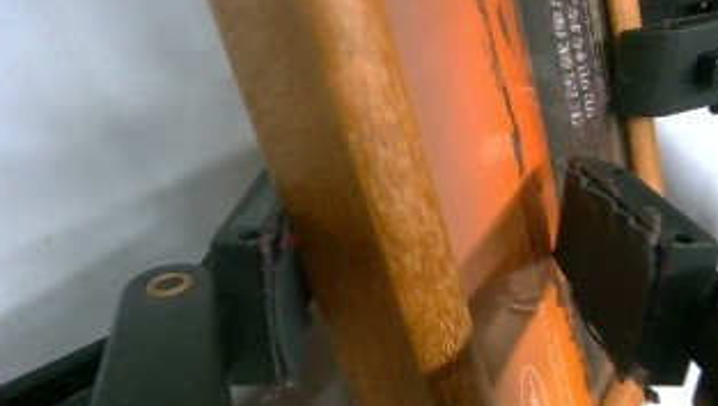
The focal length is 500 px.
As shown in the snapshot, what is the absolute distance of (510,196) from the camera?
0.092 meters

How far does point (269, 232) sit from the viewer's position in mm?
71

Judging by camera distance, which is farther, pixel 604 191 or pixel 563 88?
pixel 563 88

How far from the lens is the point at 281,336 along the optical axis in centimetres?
7.4

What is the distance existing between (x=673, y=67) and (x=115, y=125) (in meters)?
0.139

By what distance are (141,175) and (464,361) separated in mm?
86

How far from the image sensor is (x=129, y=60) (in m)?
0.132

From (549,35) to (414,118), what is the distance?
0.220 feet

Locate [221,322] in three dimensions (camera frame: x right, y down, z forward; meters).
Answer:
(-0.018, 0.016, 0.067)

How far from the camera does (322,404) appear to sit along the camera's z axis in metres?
0.116

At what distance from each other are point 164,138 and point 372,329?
8.1 centimetres

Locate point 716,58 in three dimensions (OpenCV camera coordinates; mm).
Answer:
(90, -36, 116)

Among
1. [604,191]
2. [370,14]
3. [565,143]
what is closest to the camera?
[370,14]

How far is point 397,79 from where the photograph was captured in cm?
6.3

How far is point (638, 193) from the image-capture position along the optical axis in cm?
8.1

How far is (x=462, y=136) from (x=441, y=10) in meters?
0.021

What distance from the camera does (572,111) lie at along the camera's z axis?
4.75 inches

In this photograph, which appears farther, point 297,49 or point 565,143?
point 565,143

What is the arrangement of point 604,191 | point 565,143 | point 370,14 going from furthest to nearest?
point 565,143 > point 604,191 > point 370,14

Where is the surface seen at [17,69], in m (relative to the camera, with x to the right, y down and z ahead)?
(-0.078, -0.031, 0.117)

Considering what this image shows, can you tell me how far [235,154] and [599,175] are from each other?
0.293 feet

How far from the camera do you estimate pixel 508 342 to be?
91 millimetres

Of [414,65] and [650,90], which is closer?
[414,65]
